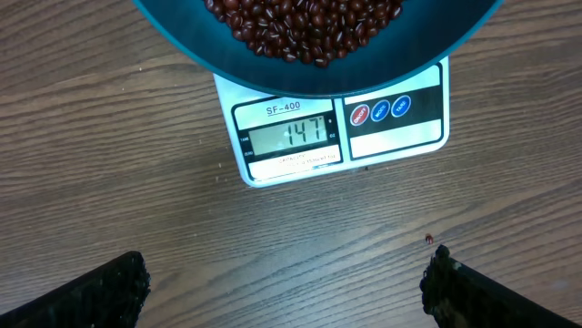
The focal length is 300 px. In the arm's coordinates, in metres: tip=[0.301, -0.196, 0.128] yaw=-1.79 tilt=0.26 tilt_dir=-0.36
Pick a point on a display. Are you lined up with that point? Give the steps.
Display: at (302, 132)
Where the gripper would land: (285, 177)
Offset right in the picture ≈ 0.012 m
Offset up in the picture ≈ 0.033 m
Picture right, in the arm's axes = (cos(yaw), sin(yaw)) = (cos(-1.79), sin(-1.79)) = (-0.217, -0.976)
Picture up, in the arm's axes = (-sin(yaw), cos(yaw)) = (0.976, -0.217)
Move = offset right * picture right + offset up * picture up = 0.012 * (-0.217, -0.976) + 0.033 * (0.976, -0.217) = (0.030, -0.019) m
New position = tip + move = (0.301, -0.196) + (0.030, -0.019) = (0.331, -0.215) m
Distance to move = sqrt(0.030^2 + (-0.019)^2) = 0.036 m
Lined up (within 0.02 m)? 0.036 >= 0.02, so no
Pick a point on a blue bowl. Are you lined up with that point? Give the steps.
Blue bowl: at (435, 25)
Where the gripper would land: (285, 177)
Offset right in the picture ≈ 0.069 m
Offset up in the picture ≈ 0.089 m
Picture right, in the arm's axes = (cos(yaw), sin(yaw)) = (cos(-1.79), sin(-1.79)) = (-0.217, -0.976)
Picture up, in the arm's axes = (-sin(yaw), cos(yaw)) = (0.976, -0.217)
Move = offset right * picture right + offset up * picture up = 0.069 * (-0.217, -0.976) + 0.089 * (0.976, -0.217) = (0.072, -0.087) m
New position = tip + move = (0.301, -0.196) + (0.072, -0.087) = (0.373, -0.283) m
Distance to move = sqrt(0.072^2 + (-0.087)^2) = 0.113 m
Lined up (within 0.02 m)? 0.113 >= 0.02, so no
